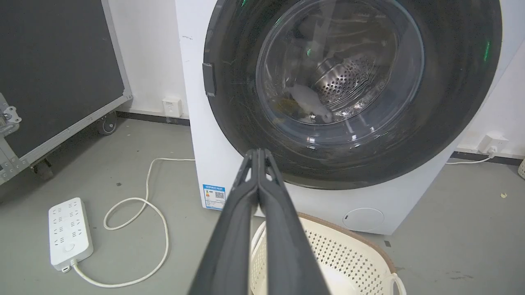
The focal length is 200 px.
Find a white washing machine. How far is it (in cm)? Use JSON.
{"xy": [343, 83], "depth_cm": 42.0}
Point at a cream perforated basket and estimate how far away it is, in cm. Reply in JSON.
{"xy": [345, 252], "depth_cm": 50.4}
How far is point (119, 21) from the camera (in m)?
0.894
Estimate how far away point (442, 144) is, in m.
0.363
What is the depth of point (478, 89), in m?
0.305
